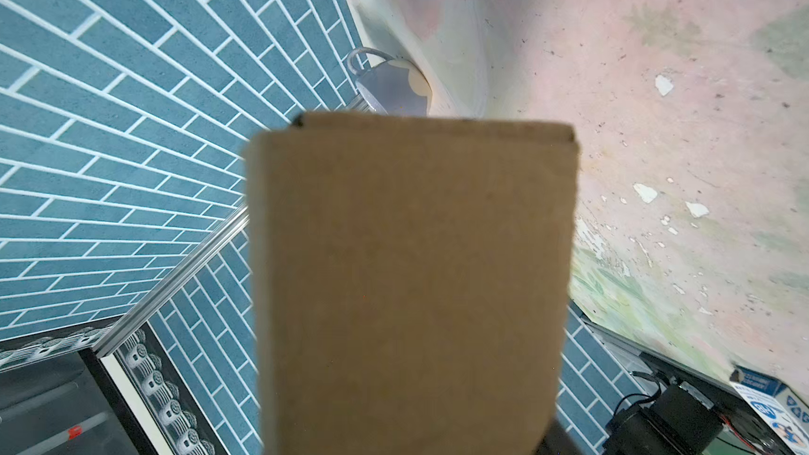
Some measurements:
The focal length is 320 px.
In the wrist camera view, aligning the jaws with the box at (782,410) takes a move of 30.7 cm right and 17.8 cm down.
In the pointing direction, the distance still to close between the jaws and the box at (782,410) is 10.1 cm.
